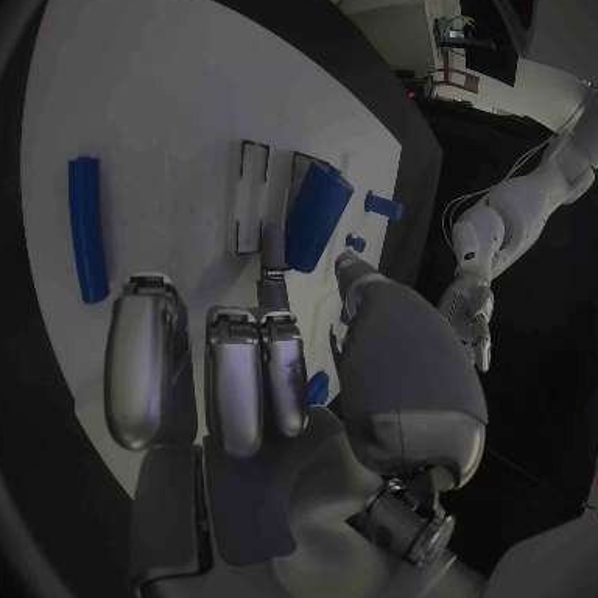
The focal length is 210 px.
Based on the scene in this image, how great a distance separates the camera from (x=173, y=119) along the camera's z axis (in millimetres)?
81

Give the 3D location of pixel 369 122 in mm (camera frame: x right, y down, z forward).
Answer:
(77, -157, 191)

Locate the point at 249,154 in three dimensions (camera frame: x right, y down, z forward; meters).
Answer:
(-0.029, -0.066, 0.108)

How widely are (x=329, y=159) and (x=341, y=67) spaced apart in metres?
0.073

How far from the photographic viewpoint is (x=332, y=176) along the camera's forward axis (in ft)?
0.397

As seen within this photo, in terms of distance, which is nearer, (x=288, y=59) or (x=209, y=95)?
(x=209, y=95)

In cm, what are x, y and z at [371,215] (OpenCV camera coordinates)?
(9.3, -8.5, 25.0)

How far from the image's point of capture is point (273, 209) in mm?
132

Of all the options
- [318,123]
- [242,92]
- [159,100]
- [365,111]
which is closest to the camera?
[159,100]

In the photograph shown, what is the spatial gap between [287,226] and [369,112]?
0.520ft

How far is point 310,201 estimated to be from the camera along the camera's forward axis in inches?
5.01

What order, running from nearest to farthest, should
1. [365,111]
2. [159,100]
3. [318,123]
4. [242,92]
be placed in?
[159,100] → [242,92] → [318,123] → [365,111]

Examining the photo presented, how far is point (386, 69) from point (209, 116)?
237 millimetres

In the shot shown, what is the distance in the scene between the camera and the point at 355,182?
19.9 centimetres

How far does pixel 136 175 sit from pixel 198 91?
48 millimetres

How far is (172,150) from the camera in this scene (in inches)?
3.41

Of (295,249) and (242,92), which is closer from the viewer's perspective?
(242,92)

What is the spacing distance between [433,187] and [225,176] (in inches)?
24.19

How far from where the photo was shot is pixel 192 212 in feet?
0.351

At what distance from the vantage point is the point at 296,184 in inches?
5.24

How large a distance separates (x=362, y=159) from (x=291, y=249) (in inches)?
5.09

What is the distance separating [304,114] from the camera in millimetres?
134
